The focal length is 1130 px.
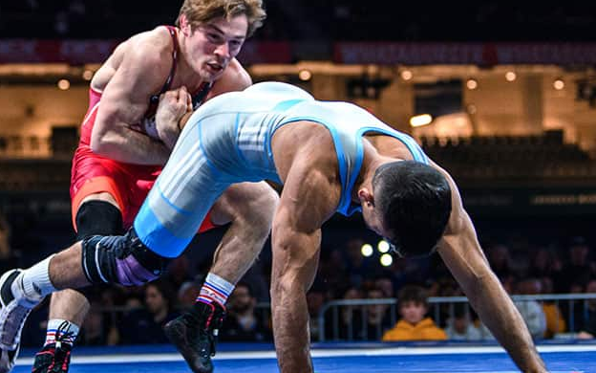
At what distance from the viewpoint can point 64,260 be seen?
136 inches

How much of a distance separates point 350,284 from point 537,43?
9.53 meters

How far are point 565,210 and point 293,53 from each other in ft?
15.7

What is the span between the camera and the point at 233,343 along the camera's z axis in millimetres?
6329

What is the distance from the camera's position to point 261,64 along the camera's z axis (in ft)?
57.1

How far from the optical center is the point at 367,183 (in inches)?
107

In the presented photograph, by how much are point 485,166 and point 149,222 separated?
49.8 ft

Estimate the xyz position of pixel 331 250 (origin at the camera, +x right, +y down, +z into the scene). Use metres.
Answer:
(0.34, 0.64, 11.43)

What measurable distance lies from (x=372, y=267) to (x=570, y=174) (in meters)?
7.87

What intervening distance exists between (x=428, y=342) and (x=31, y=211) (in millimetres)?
10197

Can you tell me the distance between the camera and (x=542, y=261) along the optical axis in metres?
9.71

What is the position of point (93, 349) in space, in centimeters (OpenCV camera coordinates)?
(-113, 90, 622)

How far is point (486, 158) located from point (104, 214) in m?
15.1

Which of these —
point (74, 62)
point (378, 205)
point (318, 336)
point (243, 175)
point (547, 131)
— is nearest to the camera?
point (378, 205)

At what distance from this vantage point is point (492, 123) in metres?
24.0

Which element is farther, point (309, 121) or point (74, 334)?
point (74, 334)

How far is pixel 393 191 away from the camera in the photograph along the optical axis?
2.55m

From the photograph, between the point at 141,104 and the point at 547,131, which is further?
the point at 547,131

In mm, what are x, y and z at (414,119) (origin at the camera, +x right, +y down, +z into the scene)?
(2352, -1365, 22998)

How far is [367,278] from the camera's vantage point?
991 centimetres

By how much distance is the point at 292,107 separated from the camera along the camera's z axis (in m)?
3.00

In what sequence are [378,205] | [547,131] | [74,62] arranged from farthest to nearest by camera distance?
1. [547,131]
2. [74,62]
3. [378,205]
